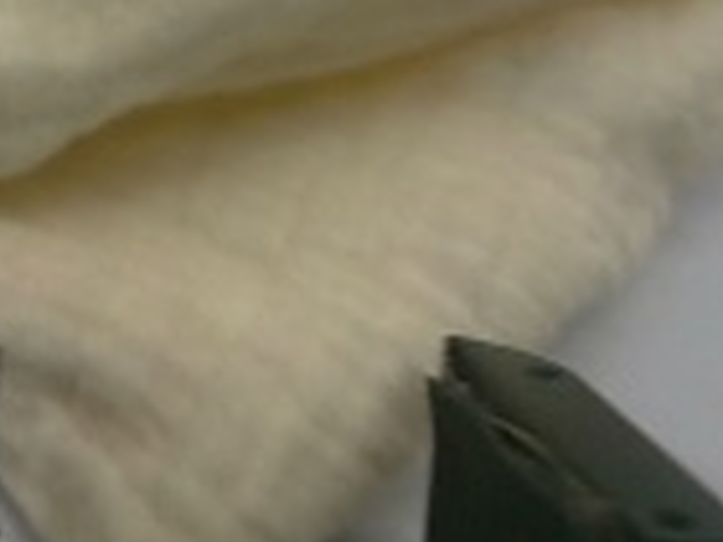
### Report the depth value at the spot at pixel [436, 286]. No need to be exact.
approximately 4 inches

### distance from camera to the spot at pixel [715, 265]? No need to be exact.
approximately 6 inches

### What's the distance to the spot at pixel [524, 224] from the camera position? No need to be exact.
approximately 5 inches

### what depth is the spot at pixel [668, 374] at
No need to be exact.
approximately 5 inches

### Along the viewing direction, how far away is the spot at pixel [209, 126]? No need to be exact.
approximately 5 inches

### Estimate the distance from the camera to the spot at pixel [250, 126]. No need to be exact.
approximately 5 inches

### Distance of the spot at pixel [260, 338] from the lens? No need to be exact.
approximately 4 inches

